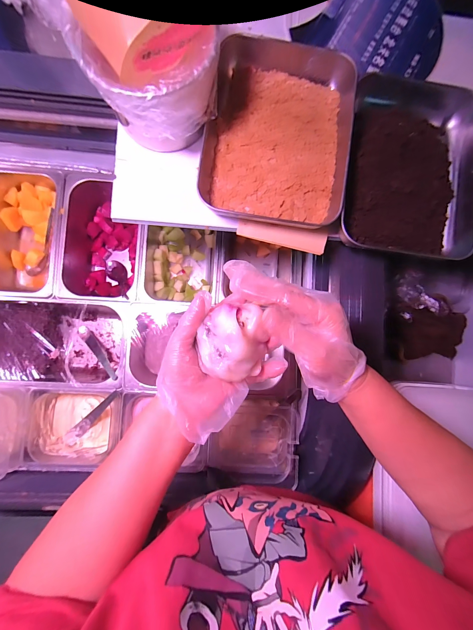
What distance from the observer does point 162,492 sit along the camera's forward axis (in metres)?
0.271

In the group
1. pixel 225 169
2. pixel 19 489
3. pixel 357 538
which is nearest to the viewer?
pixel 357 538

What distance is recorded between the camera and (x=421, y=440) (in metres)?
0.250

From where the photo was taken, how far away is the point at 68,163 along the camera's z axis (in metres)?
0.541

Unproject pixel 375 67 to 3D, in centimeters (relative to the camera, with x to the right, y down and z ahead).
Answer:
(21.7, -38.6, 40.3)

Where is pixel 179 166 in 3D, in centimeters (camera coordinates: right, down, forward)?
(-8.4, -21.8, 38.0)

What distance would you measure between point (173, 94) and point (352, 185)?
26.7 centimetres

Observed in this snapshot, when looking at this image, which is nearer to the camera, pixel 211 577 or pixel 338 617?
pixel 338 617

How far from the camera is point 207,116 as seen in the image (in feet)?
1.113

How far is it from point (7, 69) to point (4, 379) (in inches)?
20.83

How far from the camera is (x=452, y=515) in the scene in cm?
25.9

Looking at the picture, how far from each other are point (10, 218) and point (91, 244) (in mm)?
167

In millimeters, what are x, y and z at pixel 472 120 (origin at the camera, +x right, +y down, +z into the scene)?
(337, -277, 369)

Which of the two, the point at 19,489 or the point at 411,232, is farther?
the point at 19,489

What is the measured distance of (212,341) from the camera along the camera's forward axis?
0.827ft

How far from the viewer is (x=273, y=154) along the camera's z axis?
0.367 metres

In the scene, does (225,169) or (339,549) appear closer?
(339,549)

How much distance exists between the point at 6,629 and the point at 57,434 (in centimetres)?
41.4

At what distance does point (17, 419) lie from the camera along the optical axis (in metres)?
0.498

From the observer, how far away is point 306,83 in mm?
385

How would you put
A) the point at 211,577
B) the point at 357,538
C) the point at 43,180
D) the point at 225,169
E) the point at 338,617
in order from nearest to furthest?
the point at 338,617 → the point at 211,577 → the point at 357,538 → the point at 225,169 → the point at 43,180

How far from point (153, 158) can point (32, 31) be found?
30.2cm

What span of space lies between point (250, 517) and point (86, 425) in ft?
1.417
